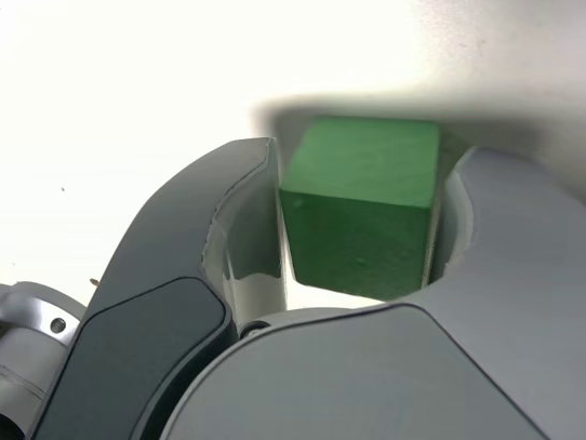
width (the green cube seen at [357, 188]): 3.7 centimetres
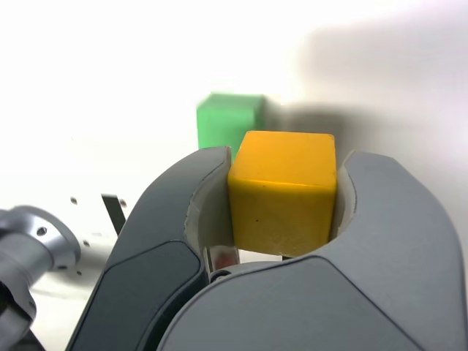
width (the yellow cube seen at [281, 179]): 3.6 centimetres
